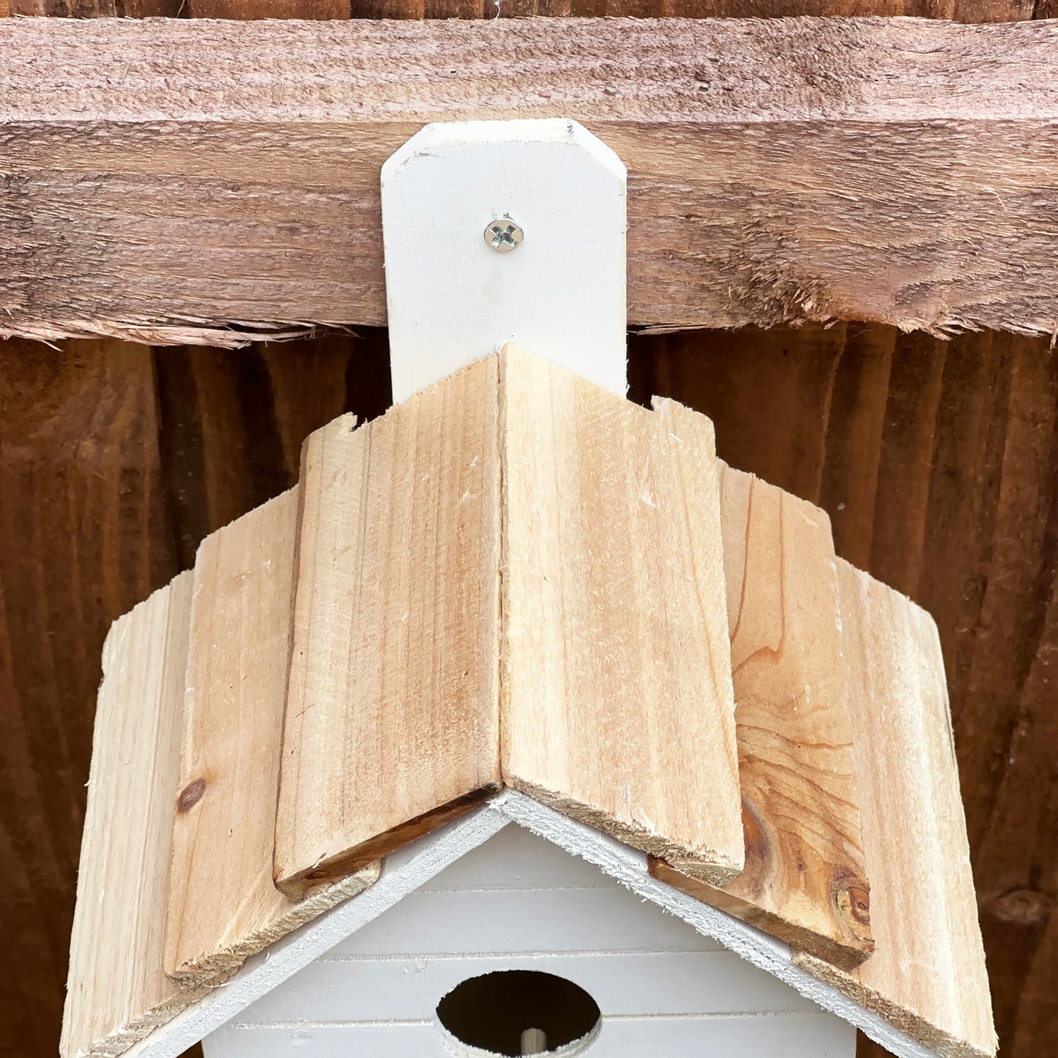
To pick up the white mounting plate at (522, 280), how wide is it across? No need to be exact. 6 cm.
What's the camera's distance to the unpainted wood plank at (615, 617)? No need to be exact. 46 cm.
